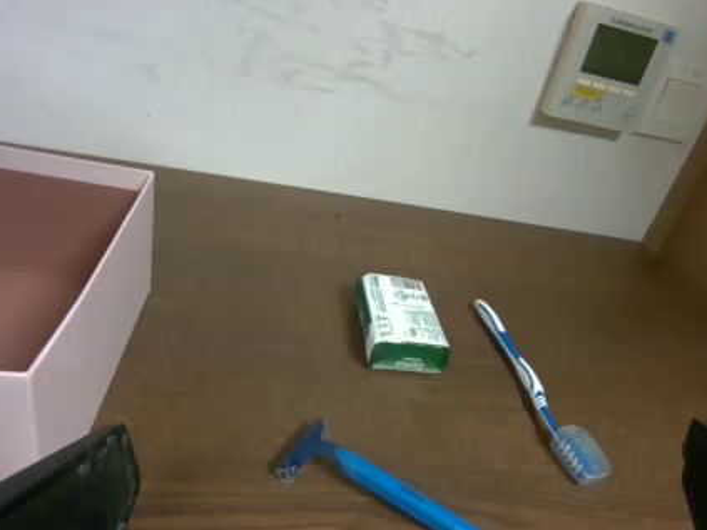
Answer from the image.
Out of the spot at (121, 410) and the spot at (642, 278), the one further from the camera is the spot at (642, 278).
The photo places the spot at (64, 500) at a depth of 83 millimetres.
The distance from the camera to the spot at (127, 10) exceeds that to the spot at (188, 372) by 171 millimetres.
The distance between the lens and the spot at (204, 96) is 568 millimetres.
From the spot at (188, 372) to the spot at (642, 278) it is 543 millimetres.
In this image, the depth of the spot at (144, 435) is roughly 300 millimetres.
The direct distance between the spot at (121, 410) and the spot at (204, 96) works out to 362 millimetres.
Going straight from the spot at (64, 500) to the spot at (144, 435) covers 235 millimetres.
